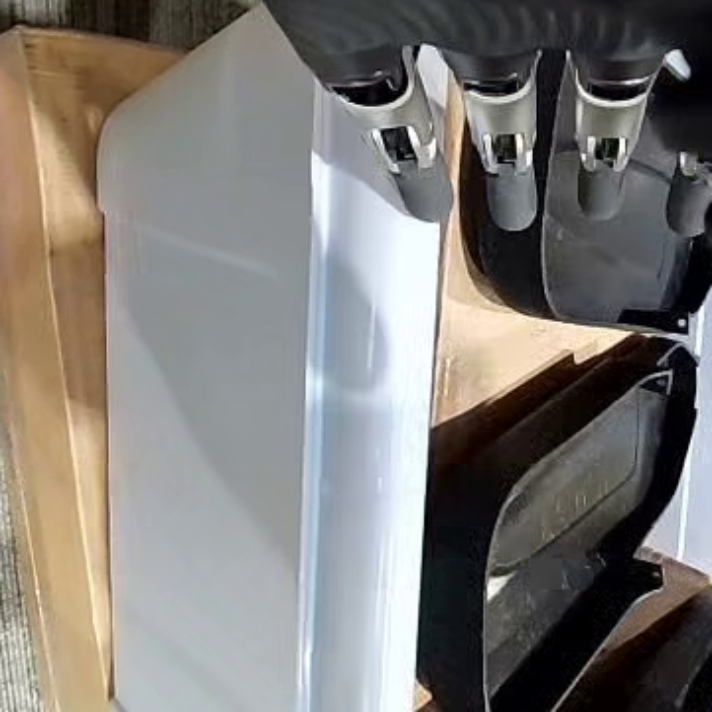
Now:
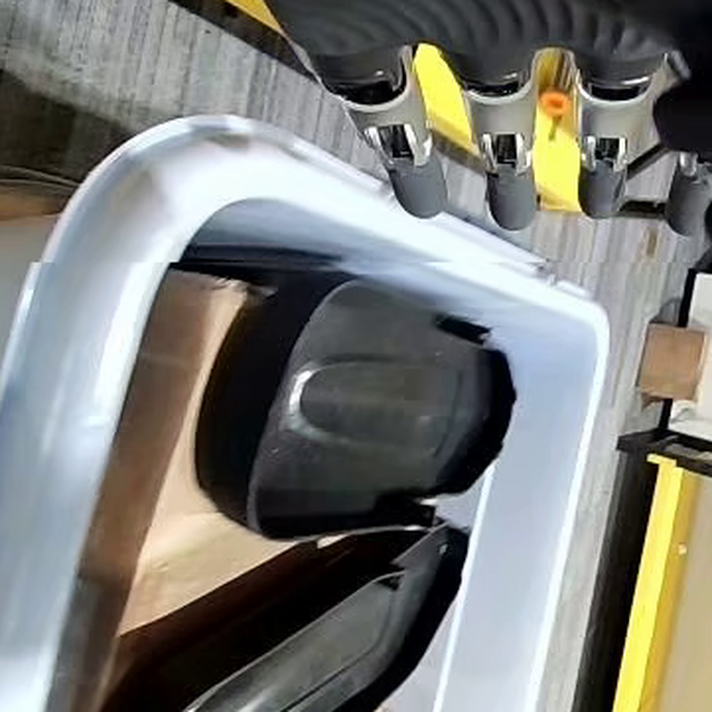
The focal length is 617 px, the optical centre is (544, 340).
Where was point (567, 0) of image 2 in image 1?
on the gripper
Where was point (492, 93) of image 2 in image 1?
on the gripper
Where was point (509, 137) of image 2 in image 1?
on the gripper
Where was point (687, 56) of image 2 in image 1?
on the gripper
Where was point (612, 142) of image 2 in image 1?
on the gripper
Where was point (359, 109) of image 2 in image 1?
on the gripper
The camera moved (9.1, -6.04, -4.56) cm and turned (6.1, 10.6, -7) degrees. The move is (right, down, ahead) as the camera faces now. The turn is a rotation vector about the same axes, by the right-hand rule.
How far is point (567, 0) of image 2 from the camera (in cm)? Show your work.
Match in image 1: it moves with the camera, so can't triangulate
Estimated depth: about 8.0 cm
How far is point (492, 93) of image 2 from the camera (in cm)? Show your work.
Match in image 1: it moves with the camera, so can't triangulate
Estimated depth: about 13.8 cm
